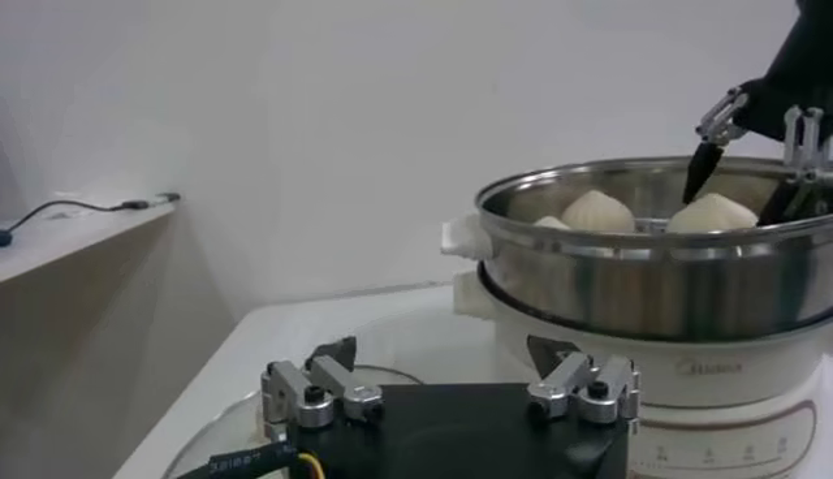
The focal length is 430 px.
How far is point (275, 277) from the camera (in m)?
0.758
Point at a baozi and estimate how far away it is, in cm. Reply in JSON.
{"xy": [596, 211], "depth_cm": 43.9}
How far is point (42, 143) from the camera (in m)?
0.690
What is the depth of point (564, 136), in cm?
67.7
